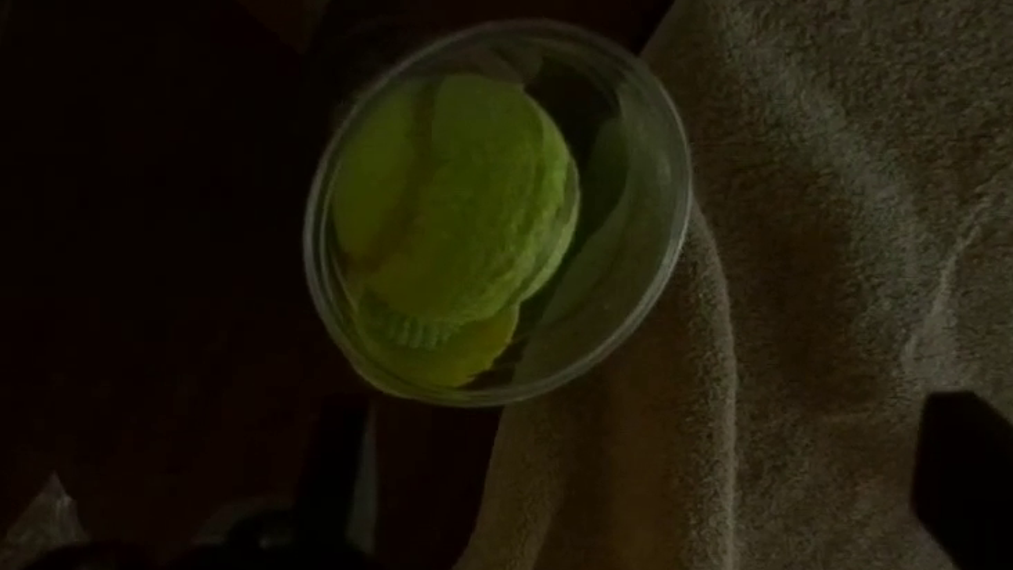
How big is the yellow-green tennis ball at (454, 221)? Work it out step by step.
Real size ~ 6.0 cm
Endpoints: (454, 76), (454, 324)
Size in pixels = 324 - 76 = 248 px
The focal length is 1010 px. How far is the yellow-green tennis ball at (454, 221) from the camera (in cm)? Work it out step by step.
Distance from the camera = focal length * real size / size in pixels = 1010 * 6.0 / 248 = 24.4 cm
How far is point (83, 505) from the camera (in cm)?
35.7
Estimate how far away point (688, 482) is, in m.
0.408
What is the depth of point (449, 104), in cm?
23.6
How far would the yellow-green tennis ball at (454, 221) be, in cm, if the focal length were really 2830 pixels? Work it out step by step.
Distance from the camera = focal length * real size / size in pixels = 2830 * 6.0 / 248 = 68.5 cm
